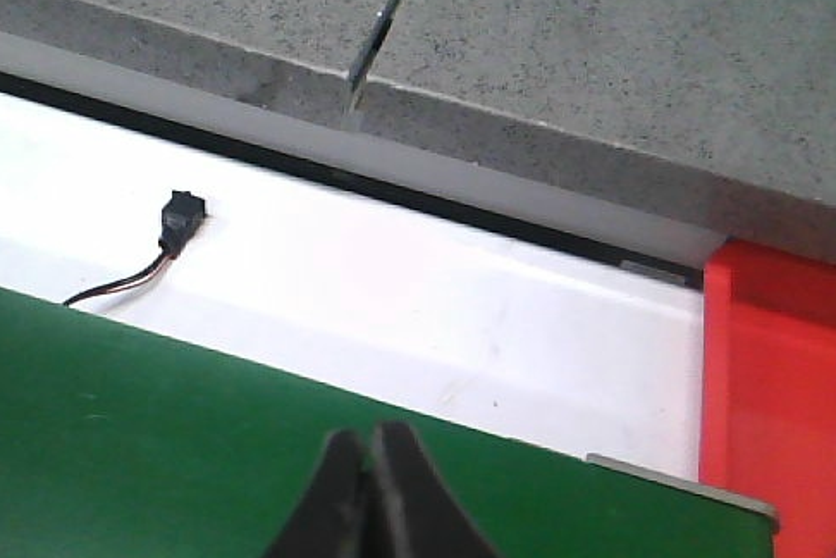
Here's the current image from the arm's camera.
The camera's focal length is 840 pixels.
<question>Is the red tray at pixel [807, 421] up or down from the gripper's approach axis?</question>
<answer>You'd move down.</answer>
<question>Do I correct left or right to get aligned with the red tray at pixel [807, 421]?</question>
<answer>That's right.</answer>
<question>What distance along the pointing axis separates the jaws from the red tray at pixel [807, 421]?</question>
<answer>Something like 297 millimeters.</answer>
